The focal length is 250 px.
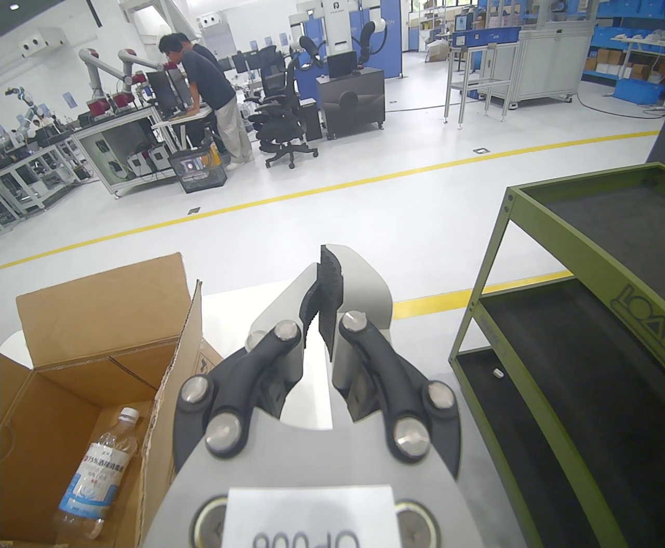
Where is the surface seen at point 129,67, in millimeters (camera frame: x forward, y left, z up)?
(2971, 2476, 2589)

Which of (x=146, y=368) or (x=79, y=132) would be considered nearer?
(x=146, y=368)

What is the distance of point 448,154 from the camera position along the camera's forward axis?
7.509 feet

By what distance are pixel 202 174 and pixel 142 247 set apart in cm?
108.1

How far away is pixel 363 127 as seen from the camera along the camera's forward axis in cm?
321.6

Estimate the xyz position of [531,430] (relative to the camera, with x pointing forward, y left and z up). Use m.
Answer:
(0.671, -0.621, -0.483)

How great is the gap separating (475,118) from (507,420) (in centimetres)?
335.3

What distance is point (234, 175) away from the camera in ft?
9.629

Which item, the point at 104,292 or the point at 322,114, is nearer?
the point at 104,292

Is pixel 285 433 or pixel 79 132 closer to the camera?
pixel 285 433

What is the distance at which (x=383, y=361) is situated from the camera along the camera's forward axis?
0.254 feet

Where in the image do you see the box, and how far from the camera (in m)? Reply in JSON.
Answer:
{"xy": [100, 322], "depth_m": 0.363}

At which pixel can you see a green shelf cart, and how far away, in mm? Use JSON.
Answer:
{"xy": [572, 338], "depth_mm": 557}

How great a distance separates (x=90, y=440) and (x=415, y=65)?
22.057 feet

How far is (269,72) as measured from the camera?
9.006ft

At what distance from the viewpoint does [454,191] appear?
1.859 meters

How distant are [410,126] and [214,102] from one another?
2284 mm

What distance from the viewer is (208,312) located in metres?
0.612

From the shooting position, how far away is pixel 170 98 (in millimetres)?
2718
